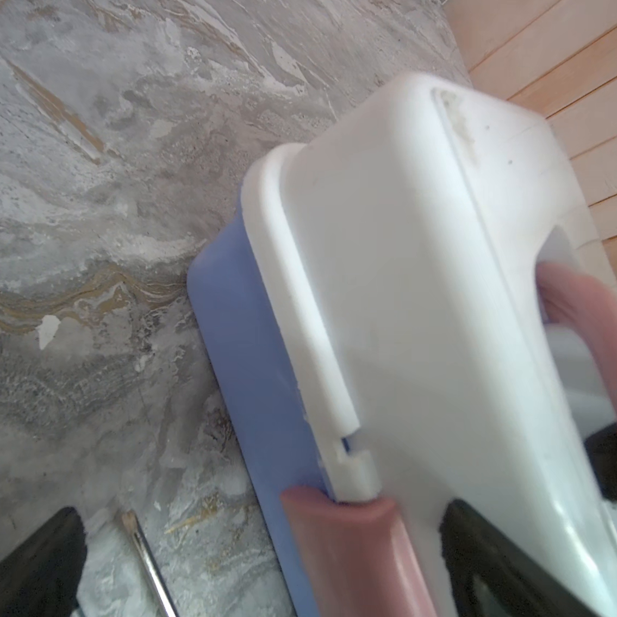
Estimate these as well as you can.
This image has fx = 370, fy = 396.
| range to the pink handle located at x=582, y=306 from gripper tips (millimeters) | 105 |
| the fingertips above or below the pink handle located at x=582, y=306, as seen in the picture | below |
